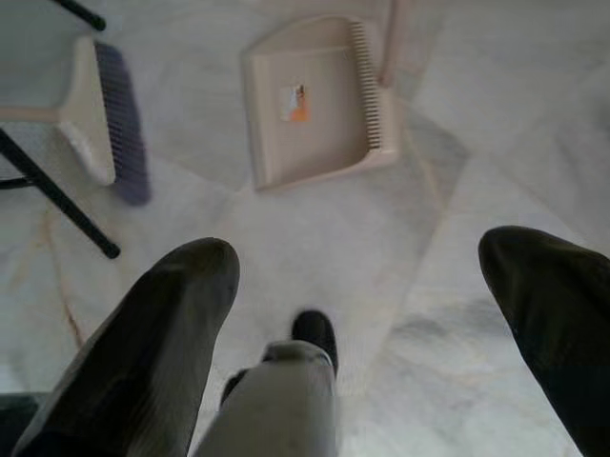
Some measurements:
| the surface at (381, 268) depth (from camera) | 63.6 cm. |
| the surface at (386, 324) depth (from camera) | 62.7 cm. |
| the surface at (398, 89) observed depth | 65.5 cm. |
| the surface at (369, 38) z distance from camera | 57.9 cm. |
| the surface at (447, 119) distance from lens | 64.9 cm. |
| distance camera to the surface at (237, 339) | 64.3 cm. |
